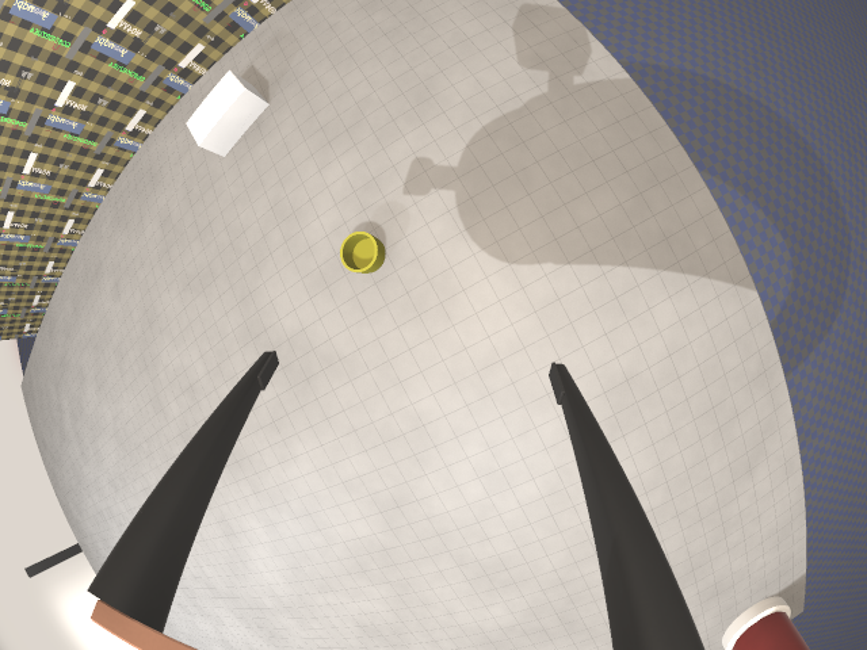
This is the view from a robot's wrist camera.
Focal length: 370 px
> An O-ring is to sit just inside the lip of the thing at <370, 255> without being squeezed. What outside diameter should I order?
2.7 centimetres
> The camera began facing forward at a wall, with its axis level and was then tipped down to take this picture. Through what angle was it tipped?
76 degrees
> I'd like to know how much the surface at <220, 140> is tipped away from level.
90 degrees
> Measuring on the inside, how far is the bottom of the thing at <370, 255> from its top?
1.7 centimetres
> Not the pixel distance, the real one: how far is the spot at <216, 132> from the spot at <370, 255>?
21.4 centimetres
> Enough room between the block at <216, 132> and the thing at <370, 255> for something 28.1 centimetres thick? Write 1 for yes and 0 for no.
0
